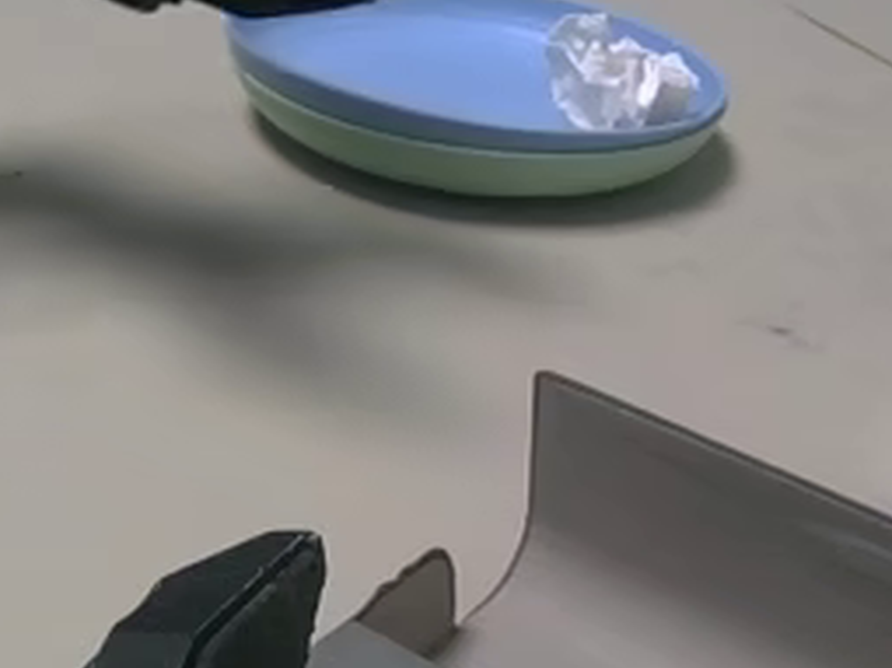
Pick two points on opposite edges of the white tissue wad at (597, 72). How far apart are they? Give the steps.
Actual span ~ 5.3 cm
Endpoints: (551, 46), (675, 117)
Span in pixels = sqrt((675 - 551)**2 + (117 - 46)**2) = 143 px
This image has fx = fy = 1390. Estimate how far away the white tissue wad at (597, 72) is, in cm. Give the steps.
Depth = focal length * actual span / span in pixels = 1390 * 5.3 / 143 = 51.5 cm
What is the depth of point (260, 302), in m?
0.401
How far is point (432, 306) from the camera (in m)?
0.414
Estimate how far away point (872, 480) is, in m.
0.365
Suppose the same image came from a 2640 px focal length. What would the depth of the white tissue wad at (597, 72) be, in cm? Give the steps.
Depth = focal length * actual span / span in pixels = 2640 * 5.3 / 143 = 97.8 cm
